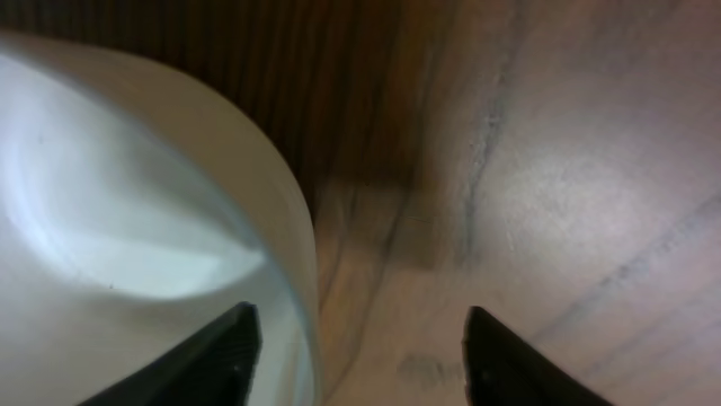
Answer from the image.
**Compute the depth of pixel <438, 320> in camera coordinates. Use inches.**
4.7 inches

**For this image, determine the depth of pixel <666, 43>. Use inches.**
3.0 inches

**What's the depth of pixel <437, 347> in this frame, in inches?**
5.0 inches

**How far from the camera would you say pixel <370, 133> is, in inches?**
3.6 inches

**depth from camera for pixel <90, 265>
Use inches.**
4.7 inches

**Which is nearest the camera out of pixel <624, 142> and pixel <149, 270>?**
pixel <624, 142>

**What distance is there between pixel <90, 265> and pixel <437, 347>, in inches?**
4.7 inches

